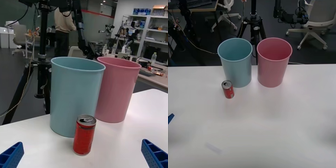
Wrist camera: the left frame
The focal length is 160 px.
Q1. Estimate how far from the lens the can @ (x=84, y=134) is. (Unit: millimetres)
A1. 408

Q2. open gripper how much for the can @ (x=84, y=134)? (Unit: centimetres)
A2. 5.0

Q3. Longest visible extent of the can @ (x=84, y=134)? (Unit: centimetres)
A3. 11.1

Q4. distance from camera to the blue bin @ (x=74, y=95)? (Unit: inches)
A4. 17.3

